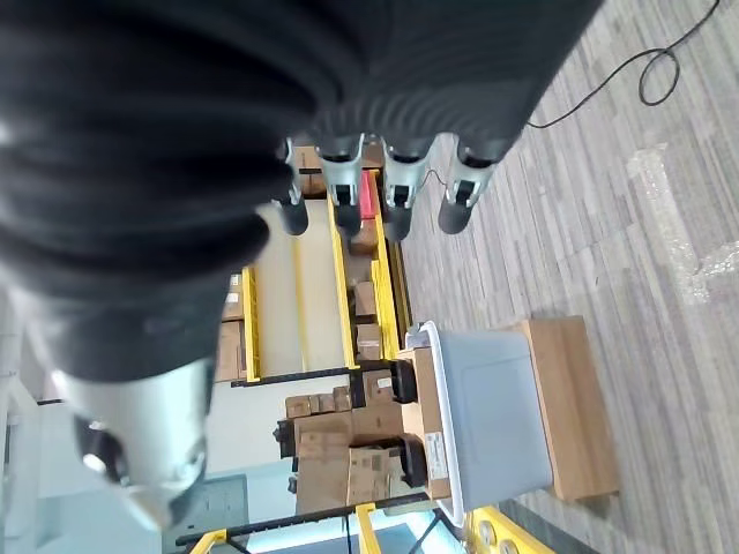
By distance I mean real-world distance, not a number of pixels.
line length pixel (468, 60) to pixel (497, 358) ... 111 cm.
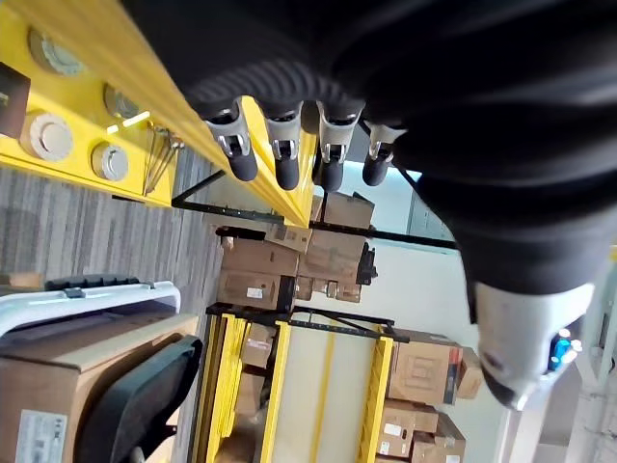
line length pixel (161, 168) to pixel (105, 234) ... 33 cm.
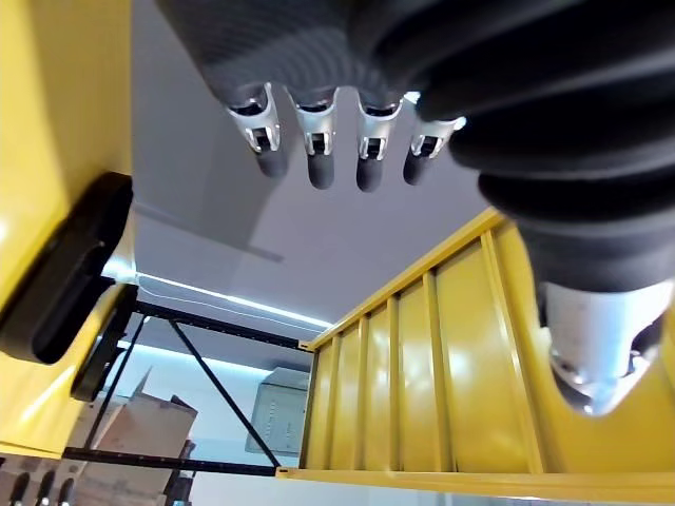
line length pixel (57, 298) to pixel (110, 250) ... 15 cm.
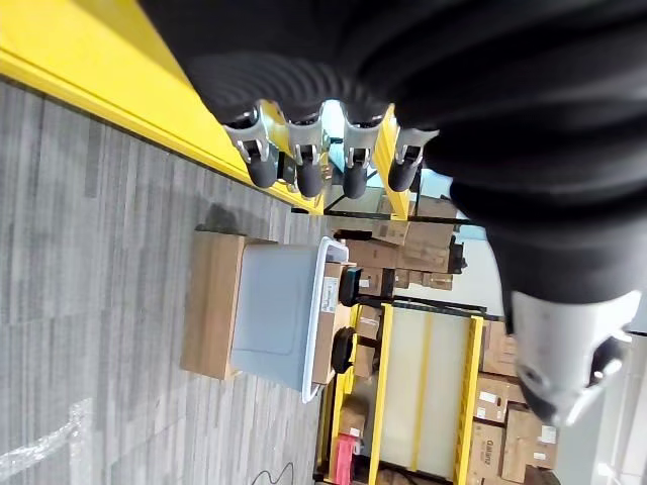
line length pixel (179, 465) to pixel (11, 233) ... 98 cm.
